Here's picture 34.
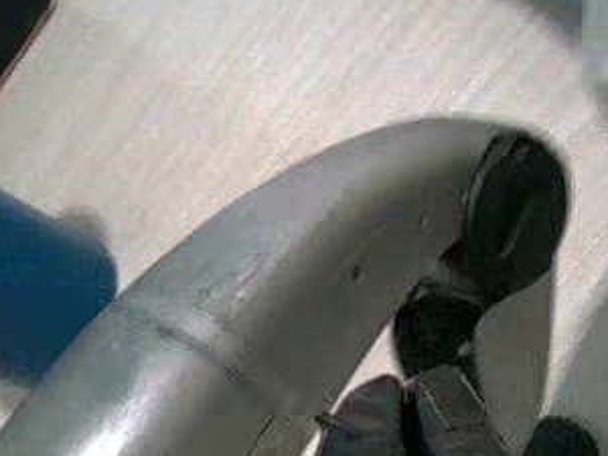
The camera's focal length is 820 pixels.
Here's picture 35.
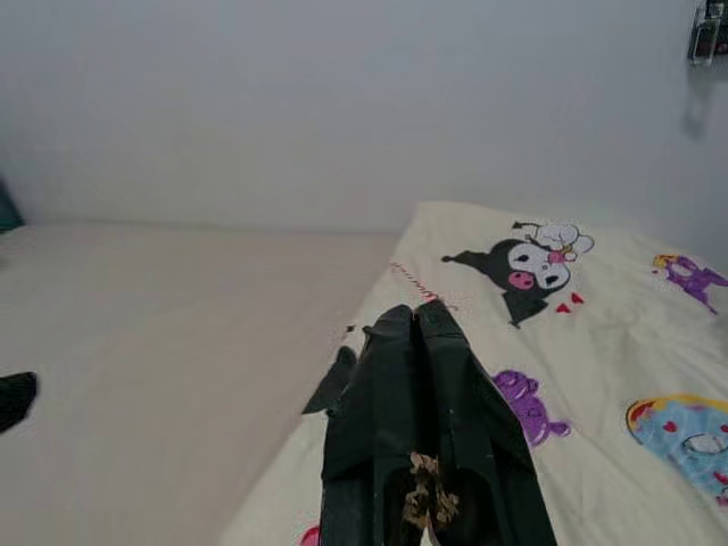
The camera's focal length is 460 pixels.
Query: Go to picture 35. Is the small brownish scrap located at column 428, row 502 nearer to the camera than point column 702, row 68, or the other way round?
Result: the small brownish scrap located at column 428, row 502
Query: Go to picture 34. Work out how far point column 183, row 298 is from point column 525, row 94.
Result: 55.9cm
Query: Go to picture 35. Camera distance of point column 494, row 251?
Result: 79.6cm
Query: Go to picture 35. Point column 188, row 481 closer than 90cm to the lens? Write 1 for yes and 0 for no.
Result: 1
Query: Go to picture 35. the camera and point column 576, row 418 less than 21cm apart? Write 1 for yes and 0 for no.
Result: 0
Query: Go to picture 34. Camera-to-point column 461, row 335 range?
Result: 40.8cm
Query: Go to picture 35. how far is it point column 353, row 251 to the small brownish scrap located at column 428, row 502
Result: 91.1cm
